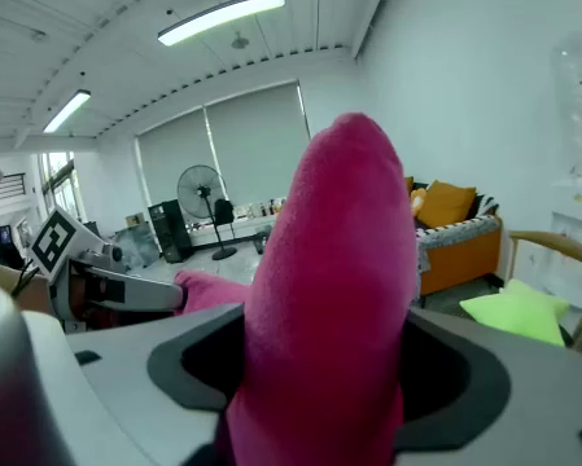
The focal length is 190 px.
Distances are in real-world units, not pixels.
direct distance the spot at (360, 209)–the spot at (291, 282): 3.5 centimetres
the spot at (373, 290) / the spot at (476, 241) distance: 127.7 centimetres
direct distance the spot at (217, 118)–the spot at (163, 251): 245.9 centimetres
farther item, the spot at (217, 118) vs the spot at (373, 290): the spot at (217, 118)
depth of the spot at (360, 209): 6.4 centimetres
